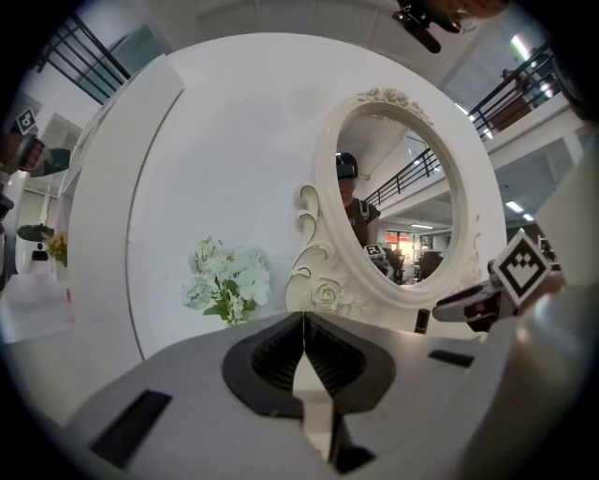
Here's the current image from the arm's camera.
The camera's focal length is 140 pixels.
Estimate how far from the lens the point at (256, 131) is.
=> 367 mm
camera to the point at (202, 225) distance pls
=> 344 mm
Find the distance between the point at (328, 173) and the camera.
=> 285 mm
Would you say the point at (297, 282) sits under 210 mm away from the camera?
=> No
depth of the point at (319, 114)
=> 372 mm
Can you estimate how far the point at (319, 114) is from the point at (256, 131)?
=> 212 mm
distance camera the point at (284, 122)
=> 370 mm
